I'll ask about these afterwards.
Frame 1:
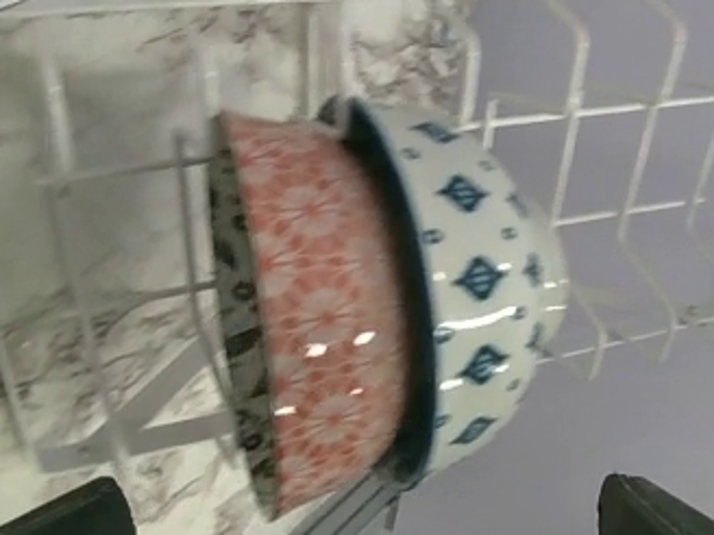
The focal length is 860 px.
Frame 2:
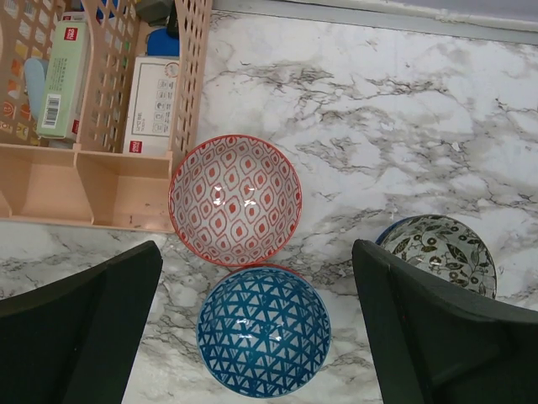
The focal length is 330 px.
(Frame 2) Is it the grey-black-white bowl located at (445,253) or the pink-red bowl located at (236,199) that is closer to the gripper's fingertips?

pink-red bowl

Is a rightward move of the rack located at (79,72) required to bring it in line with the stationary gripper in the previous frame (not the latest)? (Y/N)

Y

